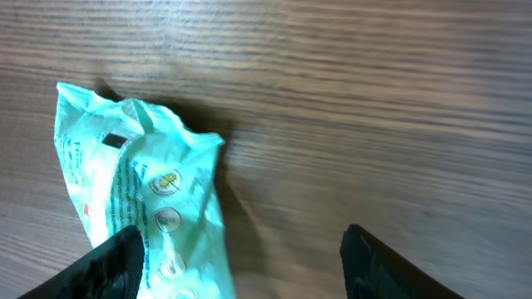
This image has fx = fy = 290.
From the fingertips, the distance to the green packet comes to 5 cm.
